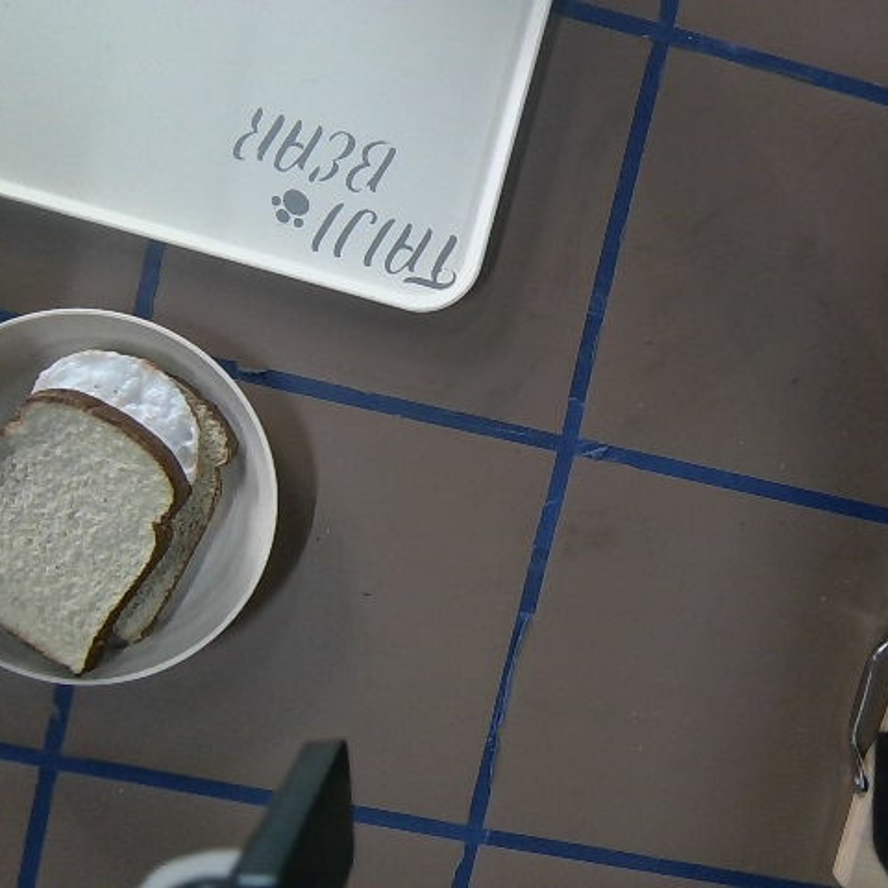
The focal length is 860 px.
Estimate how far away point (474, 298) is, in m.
0.485
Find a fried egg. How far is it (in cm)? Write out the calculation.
Location: (124, 380)
Endpoints: (61, 359), (197, 438)
Span in the image = sqrt((197 - 61)**2 + (438 - 359)**2) = 157 px
Physical span ~ 7.8 cm
Depth = focal length * physical span / span in the image = 860 * 7.8 / 157 = 42.7 cm
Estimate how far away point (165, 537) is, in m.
0.448
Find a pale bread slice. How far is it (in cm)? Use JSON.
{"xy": [215, 435], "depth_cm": 46.3}
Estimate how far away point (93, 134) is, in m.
0.459
